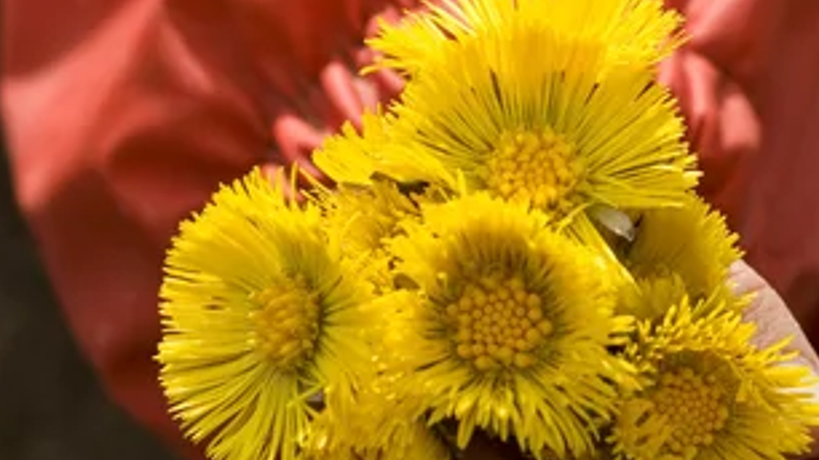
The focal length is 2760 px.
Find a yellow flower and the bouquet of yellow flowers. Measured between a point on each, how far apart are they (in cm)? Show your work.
Yellow flower: at (525, 129), depth ≈ 33.5 cm
Bouquet of yellow flowers: at (485, 282), depth ≈ 32.4 cm
Gap across the image ≈ 1.8 cm
Depth gap = 33.5 - 32.4 = 1.1 cm
Straight-line distance = sqrt(gap across the image^2 + depth gap^2) = sqrt(1.8^2 + 1.1^2) = 2.1 cm
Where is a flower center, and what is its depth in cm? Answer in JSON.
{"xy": [499, 322], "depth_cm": 32.5}
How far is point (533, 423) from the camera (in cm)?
32.5
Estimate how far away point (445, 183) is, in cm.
33.2
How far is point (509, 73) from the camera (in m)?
0.334
